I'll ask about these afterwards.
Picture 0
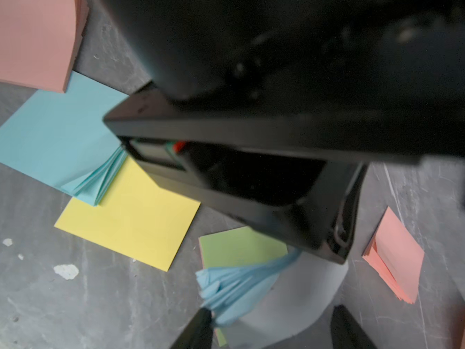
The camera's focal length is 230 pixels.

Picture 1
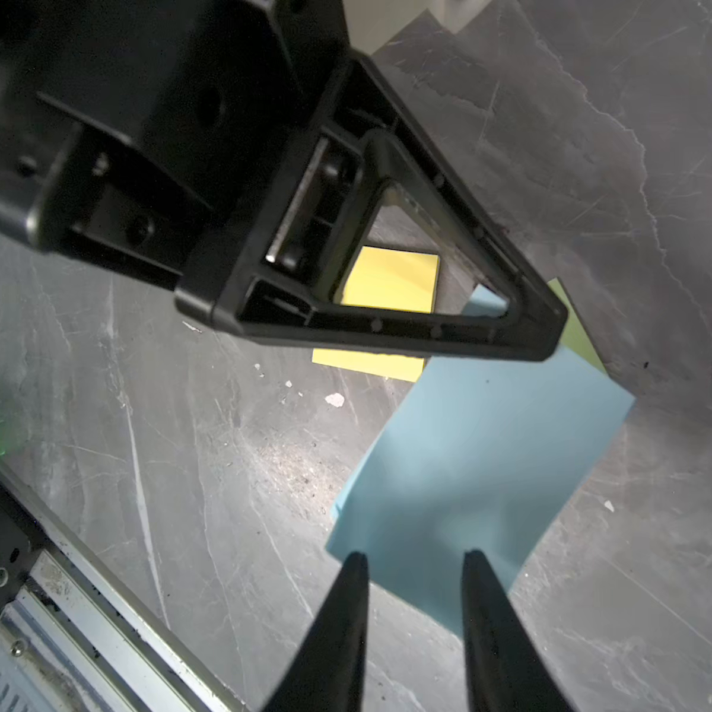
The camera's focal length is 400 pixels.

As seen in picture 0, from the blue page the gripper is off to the right.
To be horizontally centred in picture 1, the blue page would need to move left.
